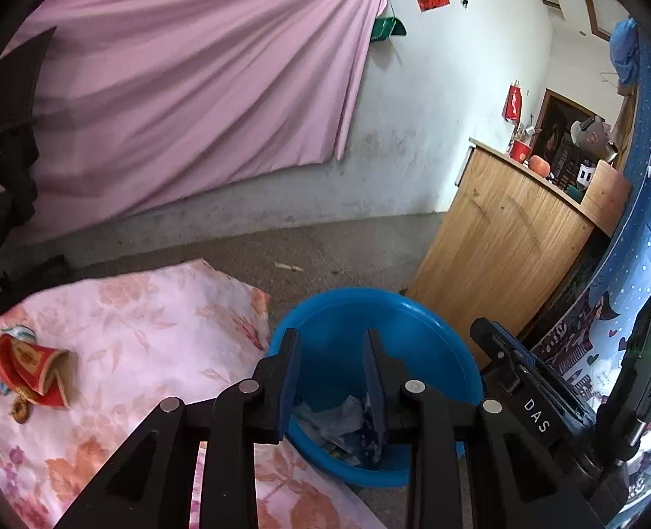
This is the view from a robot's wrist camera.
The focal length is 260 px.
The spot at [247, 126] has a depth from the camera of 852 millimetres.
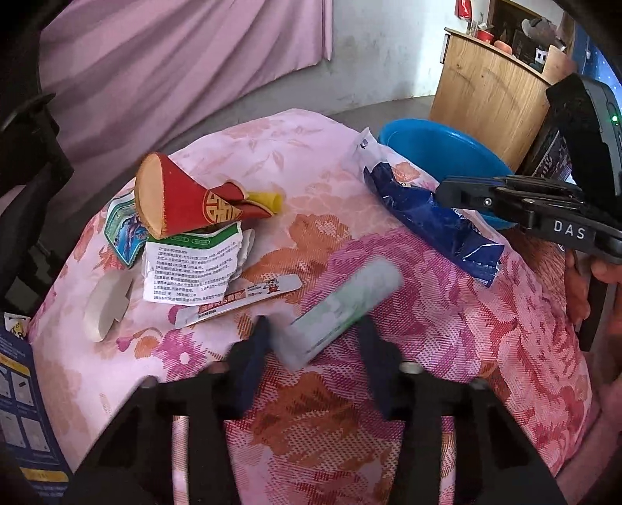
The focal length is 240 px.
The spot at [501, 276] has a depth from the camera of 134 millimetres.
